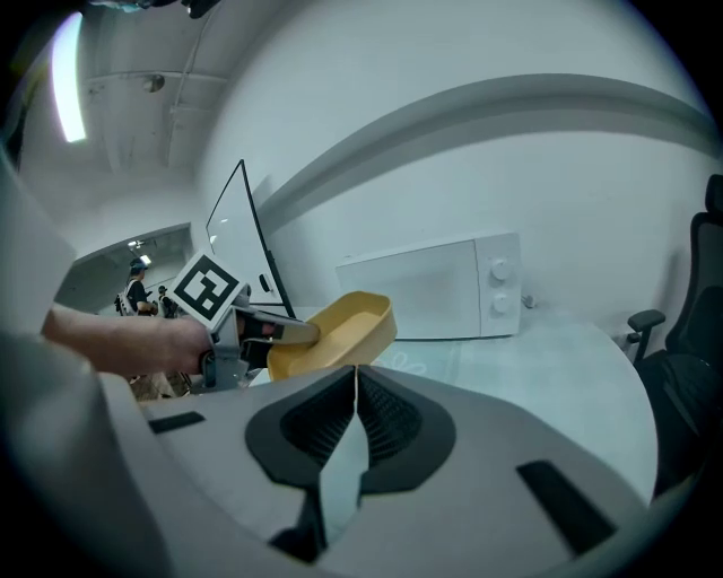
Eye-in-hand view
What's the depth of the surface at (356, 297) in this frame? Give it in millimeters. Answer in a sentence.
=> The estimated depth of the surface at (356, 297) from the camera is 278 millimeters.
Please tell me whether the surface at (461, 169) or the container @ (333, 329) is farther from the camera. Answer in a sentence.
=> In terms of distance to the camera, between the surface at (461, 169) and the container @ (333, 329) the larger belongs to the surface at (461, 169).
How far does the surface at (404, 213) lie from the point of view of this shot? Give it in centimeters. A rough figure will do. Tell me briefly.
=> The depth of the surface at (404, 213) is 71 centimeters.
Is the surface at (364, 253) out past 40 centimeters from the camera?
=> yes
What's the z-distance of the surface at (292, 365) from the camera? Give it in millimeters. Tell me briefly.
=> The surface at (292, 365) sits 225 millimeters from the camera.
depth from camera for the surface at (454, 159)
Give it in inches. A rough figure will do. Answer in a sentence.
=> Seen from the camera, the surface at (454, 159) lies at a depth of 21 inches.
